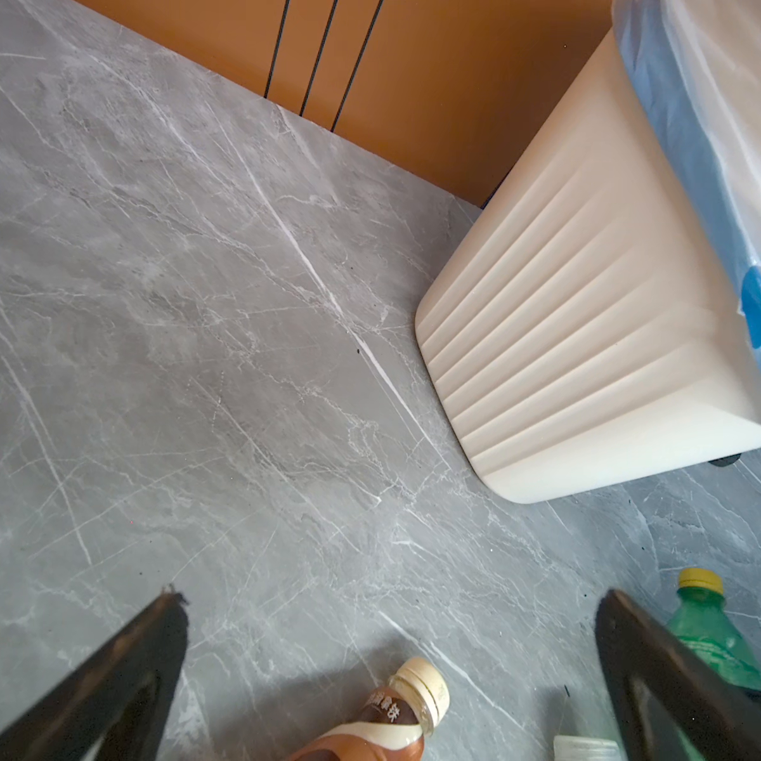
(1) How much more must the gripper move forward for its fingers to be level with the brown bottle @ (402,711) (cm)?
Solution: Roughly 6.4 cm.
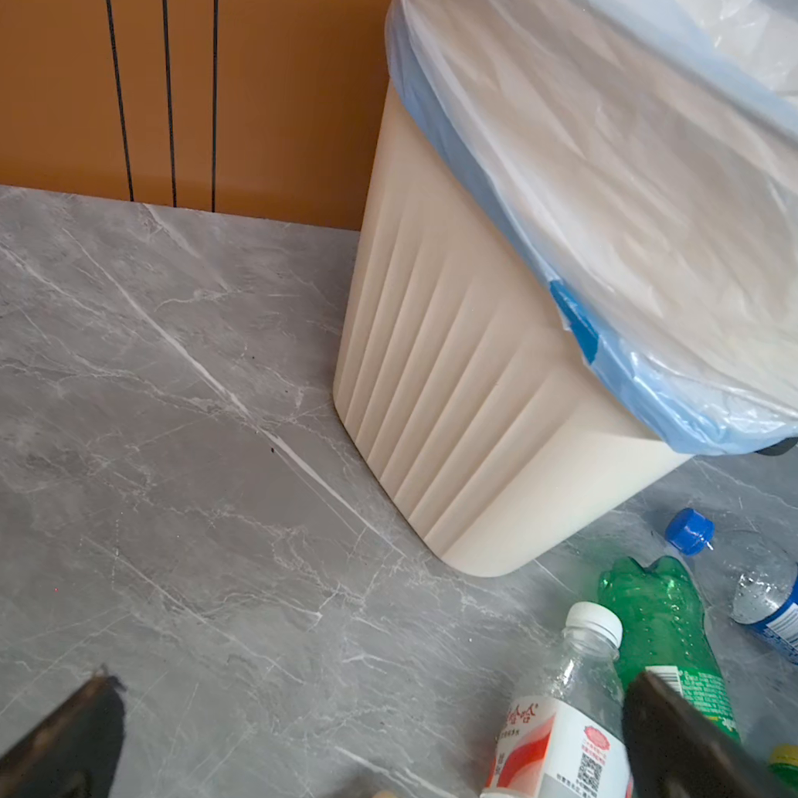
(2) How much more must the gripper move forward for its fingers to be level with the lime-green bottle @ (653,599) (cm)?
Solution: Roughly 18.0 cm.
